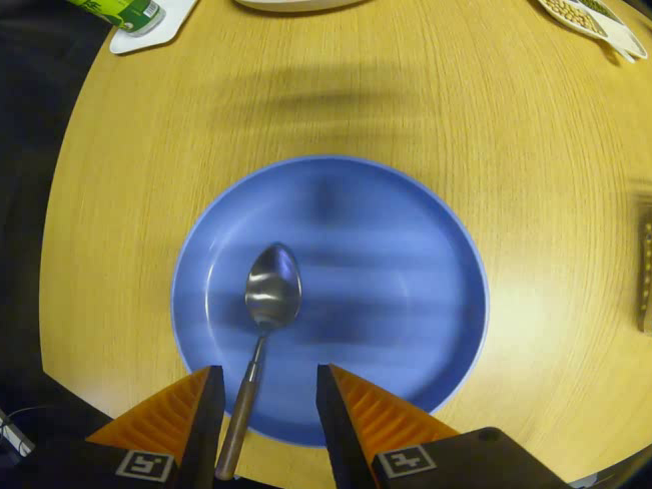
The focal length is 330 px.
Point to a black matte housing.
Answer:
(482, 484)

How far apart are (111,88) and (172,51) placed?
104mm

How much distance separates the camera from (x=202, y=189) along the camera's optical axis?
0.25 metres

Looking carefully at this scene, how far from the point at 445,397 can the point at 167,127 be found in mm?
338

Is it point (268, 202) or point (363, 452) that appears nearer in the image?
point (363, 452)

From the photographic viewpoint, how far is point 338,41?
234 millimetres

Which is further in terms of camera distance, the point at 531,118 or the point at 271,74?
the point at 271,74

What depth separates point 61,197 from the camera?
315mm

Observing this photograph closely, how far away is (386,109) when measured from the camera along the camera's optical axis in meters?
0.22

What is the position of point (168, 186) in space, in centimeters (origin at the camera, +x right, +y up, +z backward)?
(-13.7, 6.0, -26.3)

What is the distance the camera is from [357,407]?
0.348 ft

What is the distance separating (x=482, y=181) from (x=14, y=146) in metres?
0.85

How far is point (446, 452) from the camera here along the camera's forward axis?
6.7 cm

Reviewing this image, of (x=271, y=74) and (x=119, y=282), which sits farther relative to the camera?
(x=119, y=282)

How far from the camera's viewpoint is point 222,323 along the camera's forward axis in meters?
0.23

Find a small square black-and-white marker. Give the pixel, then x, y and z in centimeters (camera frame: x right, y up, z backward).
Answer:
[145,464], at (-4.2, -6.4, -5.5)

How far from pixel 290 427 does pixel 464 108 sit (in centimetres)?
28.6

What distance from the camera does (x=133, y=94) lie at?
294 mm

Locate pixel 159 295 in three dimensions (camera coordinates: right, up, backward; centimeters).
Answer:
(-14.2, -5.1, -25.4)
